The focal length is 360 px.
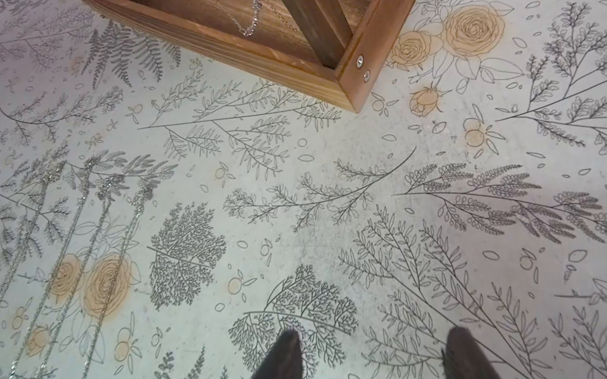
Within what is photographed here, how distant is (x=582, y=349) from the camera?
14.8 cm

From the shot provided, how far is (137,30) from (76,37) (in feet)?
0.261

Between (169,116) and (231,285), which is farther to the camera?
(169,116)

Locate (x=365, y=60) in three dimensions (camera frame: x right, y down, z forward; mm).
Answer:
(39, -75, 212)

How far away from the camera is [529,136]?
17.9 centimetres

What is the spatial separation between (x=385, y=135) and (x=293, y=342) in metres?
0.149

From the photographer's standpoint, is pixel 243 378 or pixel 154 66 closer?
pixel 243 378

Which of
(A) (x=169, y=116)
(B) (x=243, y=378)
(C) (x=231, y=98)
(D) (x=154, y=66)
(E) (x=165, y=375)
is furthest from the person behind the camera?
(D) (x=154, y=66)

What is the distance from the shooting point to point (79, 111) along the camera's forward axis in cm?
35.1

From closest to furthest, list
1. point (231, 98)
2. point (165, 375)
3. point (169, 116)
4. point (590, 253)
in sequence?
1. point (590, 253)
2. point (165, 375)
3. point (231, 98)
4. point (169, 116)

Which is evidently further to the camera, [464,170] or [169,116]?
[169,116]

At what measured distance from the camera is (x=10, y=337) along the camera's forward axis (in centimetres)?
30.1

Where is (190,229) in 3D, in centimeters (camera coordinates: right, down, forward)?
(-7.2, 2.3, 26.2)

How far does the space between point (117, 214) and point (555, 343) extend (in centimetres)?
28.9

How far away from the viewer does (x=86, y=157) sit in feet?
1.076

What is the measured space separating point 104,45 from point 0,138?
0.402 ft

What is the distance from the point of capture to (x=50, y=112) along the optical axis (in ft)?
1.207

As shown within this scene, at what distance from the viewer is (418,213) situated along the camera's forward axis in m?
0.196

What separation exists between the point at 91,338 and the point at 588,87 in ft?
1.107

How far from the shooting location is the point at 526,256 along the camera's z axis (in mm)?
166

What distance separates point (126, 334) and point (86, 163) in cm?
13.5

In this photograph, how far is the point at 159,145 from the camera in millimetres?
297

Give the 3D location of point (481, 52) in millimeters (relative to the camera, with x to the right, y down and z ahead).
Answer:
(113, -81, 203)
